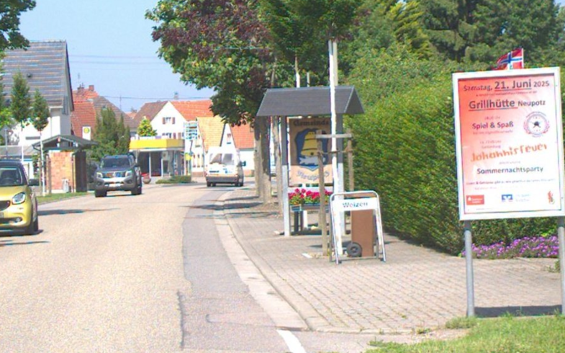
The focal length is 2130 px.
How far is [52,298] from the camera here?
22.9 m

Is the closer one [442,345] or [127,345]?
[442,345]

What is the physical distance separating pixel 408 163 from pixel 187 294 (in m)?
13.4

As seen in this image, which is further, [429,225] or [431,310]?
[429,225]

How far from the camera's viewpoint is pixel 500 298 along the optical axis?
21458 millimetres

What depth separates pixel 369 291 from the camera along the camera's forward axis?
23.7 meters

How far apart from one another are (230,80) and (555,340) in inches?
1675

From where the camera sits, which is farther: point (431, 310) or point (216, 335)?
point (431, 310)

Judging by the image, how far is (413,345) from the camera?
17.2m

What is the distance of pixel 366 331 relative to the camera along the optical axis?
1838 centimetres

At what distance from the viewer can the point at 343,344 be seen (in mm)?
17528

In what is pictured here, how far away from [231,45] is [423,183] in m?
25.1

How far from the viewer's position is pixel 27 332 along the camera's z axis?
18516 millimetres

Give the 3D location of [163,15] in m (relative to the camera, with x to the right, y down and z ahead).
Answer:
(-3.43, -4.63, 61.21)

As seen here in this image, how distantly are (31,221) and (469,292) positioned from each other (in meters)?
21.7

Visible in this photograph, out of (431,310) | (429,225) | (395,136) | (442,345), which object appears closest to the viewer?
(442,345)

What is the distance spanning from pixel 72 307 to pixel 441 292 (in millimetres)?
4040

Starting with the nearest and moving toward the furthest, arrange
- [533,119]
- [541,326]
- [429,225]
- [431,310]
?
[541,326]
[533,119]
[431,310]
[429,225]

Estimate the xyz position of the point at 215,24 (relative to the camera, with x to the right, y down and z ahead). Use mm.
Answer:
(-1591, -3578, 50378)

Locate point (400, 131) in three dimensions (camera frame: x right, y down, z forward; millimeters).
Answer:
(2053, -791, 37359)

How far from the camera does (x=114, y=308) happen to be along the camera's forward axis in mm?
21554

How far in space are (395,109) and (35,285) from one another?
1348 centimetres

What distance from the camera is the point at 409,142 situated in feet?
118
